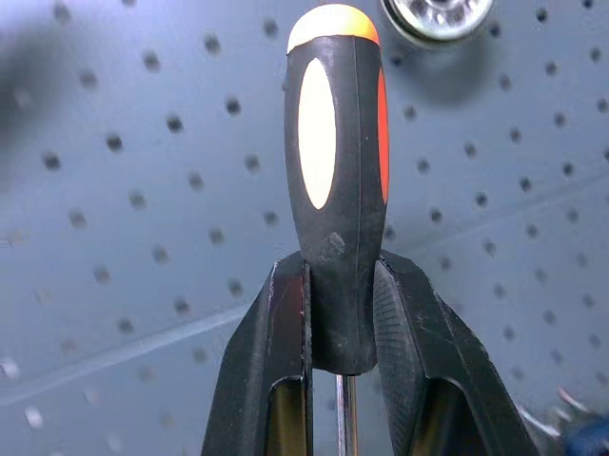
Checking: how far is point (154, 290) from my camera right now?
About 174 millimetres from the camera.
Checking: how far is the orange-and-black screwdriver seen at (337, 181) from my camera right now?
About 83 millimetres from the camera.
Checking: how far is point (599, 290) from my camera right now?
About 215 millimetres from the camera.
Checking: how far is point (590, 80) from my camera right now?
About 194 millimetres from the camera.
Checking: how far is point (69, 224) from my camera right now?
About 163 millimetres from the camera.
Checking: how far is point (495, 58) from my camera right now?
About 183 millimetres from the camera.
